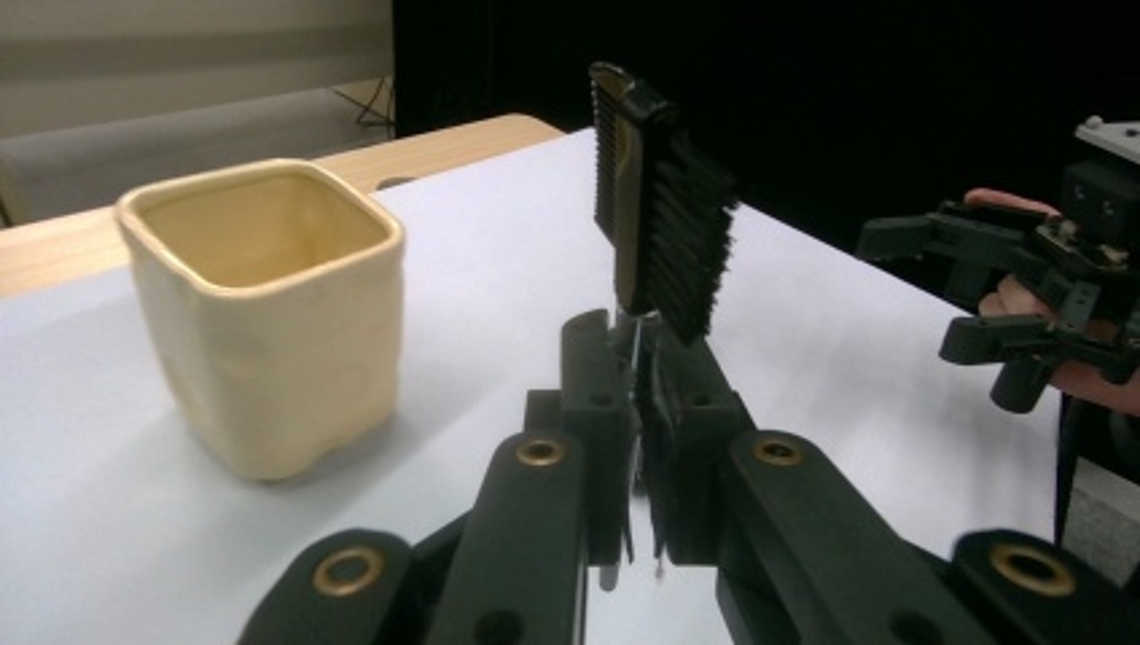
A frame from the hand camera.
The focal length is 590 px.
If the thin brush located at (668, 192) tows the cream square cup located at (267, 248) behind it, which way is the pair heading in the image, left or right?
Right
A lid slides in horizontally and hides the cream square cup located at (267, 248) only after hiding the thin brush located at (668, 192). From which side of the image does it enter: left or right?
Right
